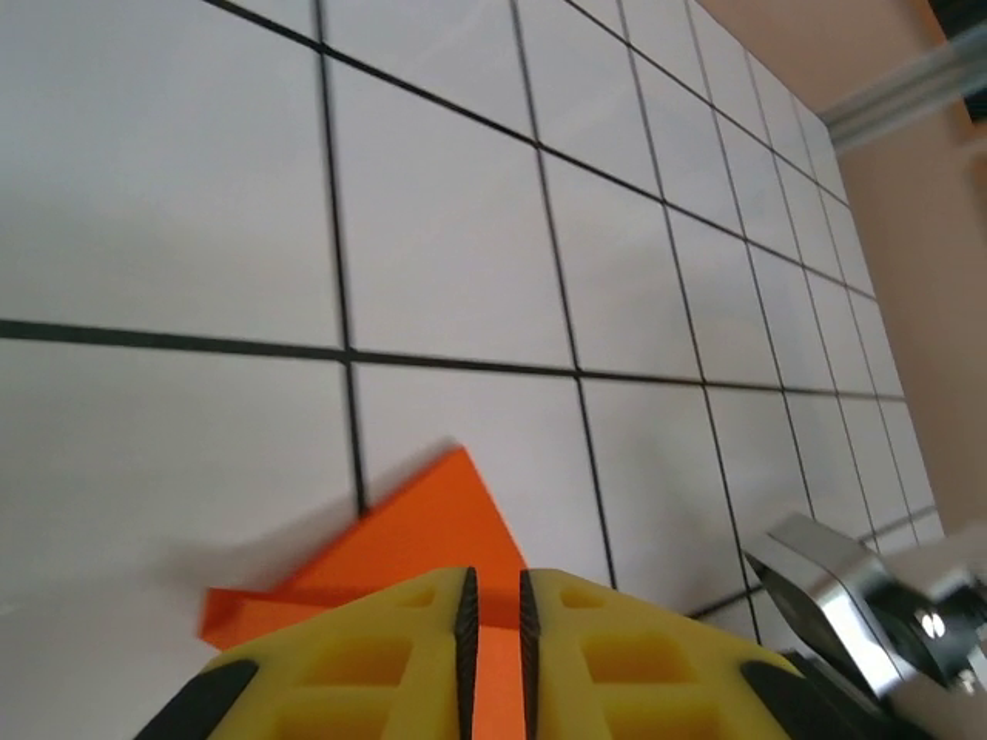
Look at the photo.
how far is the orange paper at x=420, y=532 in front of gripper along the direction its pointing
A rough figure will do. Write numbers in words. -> Sixty-two millimetres
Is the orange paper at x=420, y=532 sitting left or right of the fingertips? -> Left
